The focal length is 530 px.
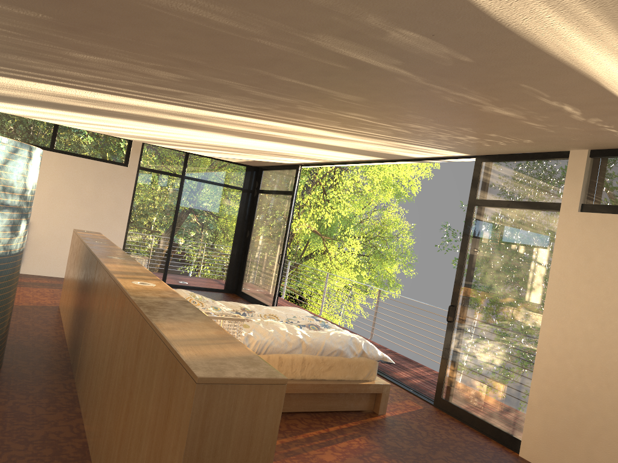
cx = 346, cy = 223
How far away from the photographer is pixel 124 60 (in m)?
1.79

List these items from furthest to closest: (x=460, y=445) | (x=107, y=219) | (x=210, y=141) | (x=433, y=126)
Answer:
(x=107, y=219) → (x=210, y=141) → (x=460, y=445) → (x=433, y=126)

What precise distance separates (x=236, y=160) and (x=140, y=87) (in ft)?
20.2

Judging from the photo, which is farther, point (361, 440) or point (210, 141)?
point (210, 141)

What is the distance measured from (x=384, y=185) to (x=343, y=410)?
49.4 feet

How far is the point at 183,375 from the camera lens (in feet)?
5.82

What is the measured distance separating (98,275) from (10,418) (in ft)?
3.54

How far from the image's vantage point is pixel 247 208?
10.3m

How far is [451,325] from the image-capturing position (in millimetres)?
5150

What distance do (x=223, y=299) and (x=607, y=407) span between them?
22.8ft

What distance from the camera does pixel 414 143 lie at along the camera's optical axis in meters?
4.24

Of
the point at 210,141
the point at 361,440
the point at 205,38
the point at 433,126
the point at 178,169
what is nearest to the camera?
the point at 205,38

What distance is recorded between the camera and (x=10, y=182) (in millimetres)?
3662

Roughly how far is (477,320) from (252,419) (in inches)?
137

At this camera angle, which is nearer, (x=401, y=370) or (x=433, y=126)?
(x=433, y=126)

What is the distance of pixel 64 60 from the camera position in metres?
1.82

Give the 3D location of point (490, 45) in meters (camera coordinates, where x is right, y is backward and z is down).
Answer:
(0.39, -1.42, -0.48)

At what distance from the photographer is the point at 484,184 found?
16.7ft

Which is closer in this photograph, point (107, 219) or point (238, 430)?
point (238, 430)

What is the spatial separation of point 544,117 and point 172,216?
8070 mm

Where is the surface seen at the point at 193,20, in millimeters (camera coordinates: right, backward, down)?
(-378, -1320, -502)

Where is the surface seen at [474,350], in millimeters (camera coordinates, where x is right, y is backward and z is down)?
(1161, -4856, 1158)

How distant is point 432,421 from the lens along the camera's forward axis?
471 centimetres
